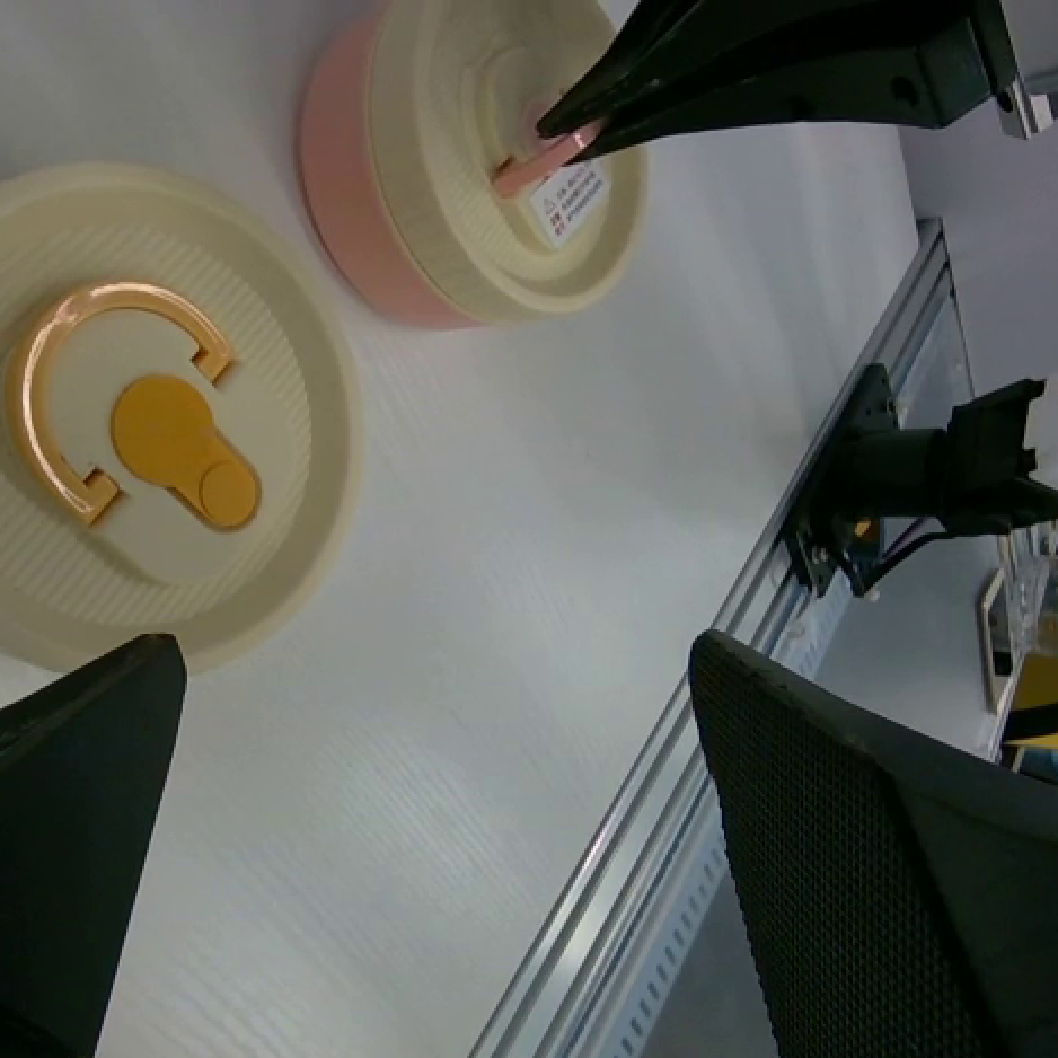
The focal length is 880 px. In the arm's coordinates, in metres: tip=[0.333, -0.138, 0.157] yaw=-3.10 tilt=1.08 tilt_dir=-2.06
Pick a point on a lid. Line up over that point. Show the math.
Lid: pixel (91, 416)
Spot straight below the gripper: (195, 623)
Offset right in the picture ≈ -0.027 m
Offset up in the picture ≈ 0.047 m
Picture right, in the arm's axes = (cos(yaw), sin(yaw)) = (cos(-3.10), sin(-3.10)) = (-0.999, -0.042)
Picture up, in the arm's axes = (-sin(yaw), cos(yaw)) = (0.042, -0.999)
Move = offset right × picture right + offset up × picture up = -0.027 × (-0.999, -0.042) + 0.047 × (0.042, -0.999) = (0.029, -0.046) m
Goal = tip + move = (0.333, -0.138) + (0.029, -0.046) = (0.362, -0.184) m
Length of the move = √(0.029² + (-0.046)²) = 0.054 m
Lined up before the move (within 0.02 m)? 0.054 ≥ 0.02, so no
